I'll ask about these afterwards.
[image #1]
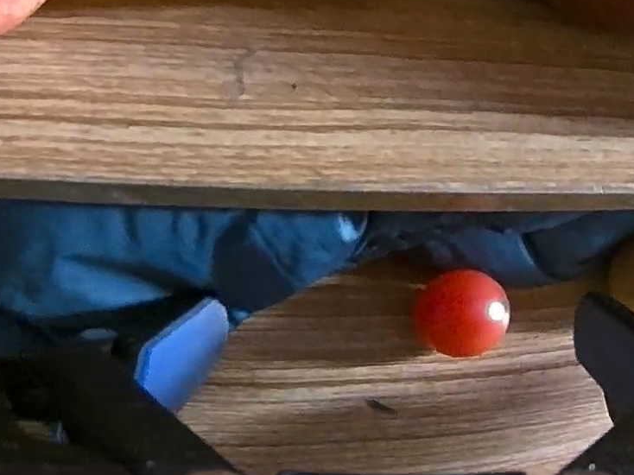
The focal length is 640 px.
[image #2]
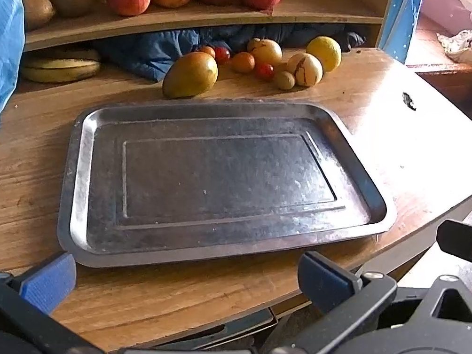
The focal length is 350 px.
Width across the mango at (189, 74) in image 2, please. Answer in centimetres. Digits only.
5
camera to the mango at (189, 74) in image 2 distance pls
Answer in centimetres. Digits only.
40
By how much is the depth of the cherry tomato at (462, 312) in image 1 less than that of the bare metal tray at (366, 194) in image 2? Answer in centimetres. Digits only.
15
